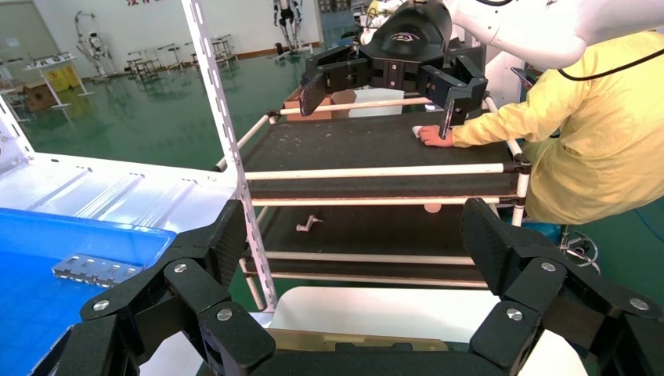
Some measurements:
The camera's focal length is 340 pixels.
The spot at 615,184 and the perforated strip at 97,269 sit about 1.54 m from each other.
Relative to the camera, the spot at 141,241 sits at a depth of 0.46 m.
The perforated strip at 97,269 sits 0.47 m from the camera.
The range from the camera to the spot at 92,55 is 6.09 m.
